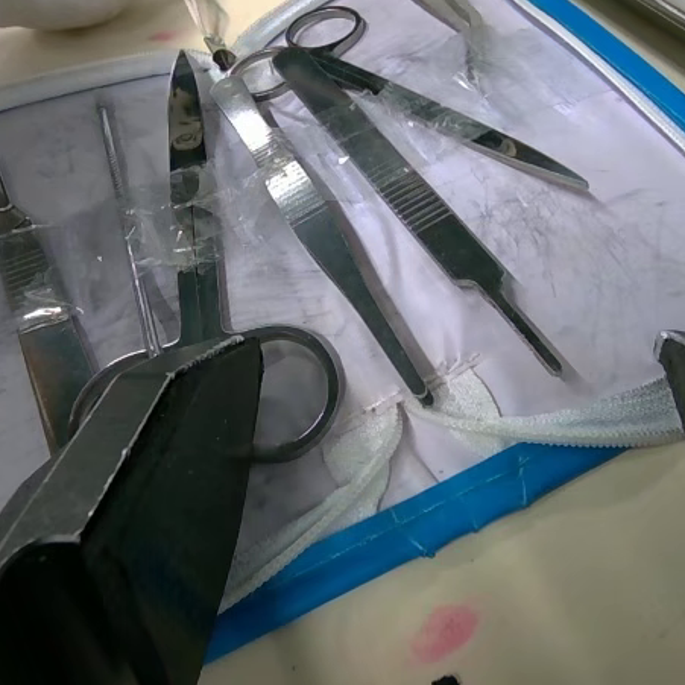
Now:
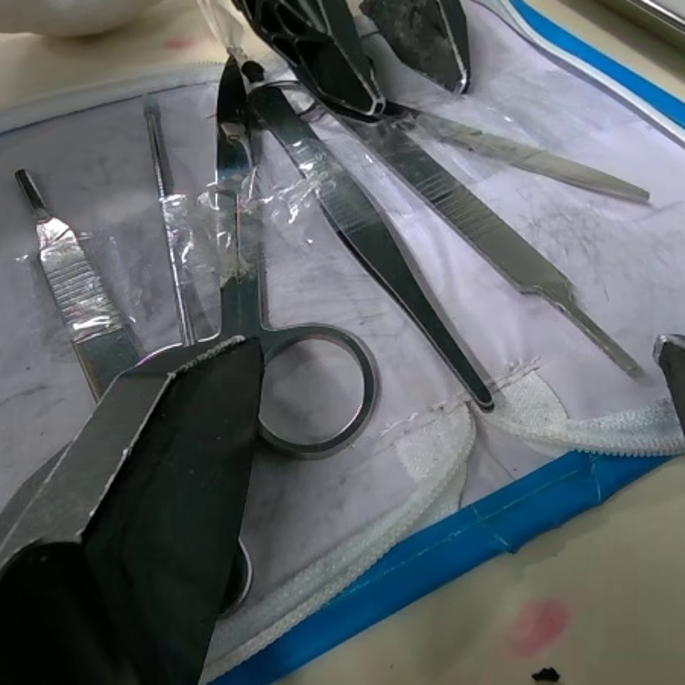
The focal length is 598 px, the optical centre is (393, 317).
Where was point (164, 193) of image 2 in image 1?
[120, 185]
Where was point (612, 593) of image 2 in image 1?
[526, 601]
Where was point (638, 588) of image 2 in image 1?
[553, 598]
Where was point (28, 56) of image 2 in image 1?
[19, 50]
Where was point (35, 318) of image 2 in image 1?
out of view
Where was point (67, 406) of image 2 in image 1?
[3, 396]
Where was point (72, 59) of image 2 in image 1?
[54, 51]
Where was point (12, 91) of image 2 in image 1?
out of view
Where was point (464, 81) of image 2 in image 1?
moved
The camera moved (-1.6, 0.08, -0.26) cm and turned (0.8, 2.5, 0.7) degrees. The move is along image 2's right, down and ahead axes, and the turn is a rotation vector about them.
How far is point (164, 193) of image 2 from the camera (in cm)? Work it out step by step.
Same point in image 1: (120, 185)
Lens distortion: small
Without the rotation = (120, 185) rotated by (-0.8, -2.5, -0.7) degrees = (87, 195)
Shift in x = 87 - 164 = -77 px
Pixels from centre = 87 - 393 = -306 px
Depth = (focal length × move right - pixels from centre × move ahead) / shift = (598 × (-1.6) - (-306) × (-0.26)) / (-77) = (-956.8 - 79.56) / (-77) = -1036.36 / (-77) = 13.5 cm
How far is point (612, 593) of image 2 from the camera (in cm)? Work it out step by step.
Same point in image 1: (526, 601)
Lens distortion: small
Without the rotation = (526, 601) rotated by (-0.8, -2.5, -0.7) degrees = (503, 607)
Shift in x = 503 - 612 = -109 px
Pixels from centre = 503 - 393 = 110 px
Depth = (focal length × move right - pixels from centre × move ahead) / shift = (598 × (-1.6) - 110 × (-0.26)) / (-109) = (-956.8 - (-28.6)) / (-109) = -928.2 / (-109) = 8.5 cm
